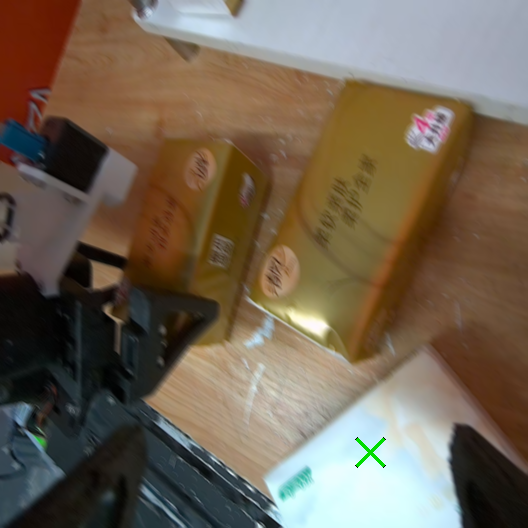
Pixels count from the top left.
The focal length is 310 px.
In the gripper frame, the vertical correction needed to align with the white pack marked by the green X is 7.7 centimeters down.
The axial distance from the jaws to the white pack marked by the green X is 5.0 centimeters.
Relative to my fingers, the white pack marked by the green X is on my right.
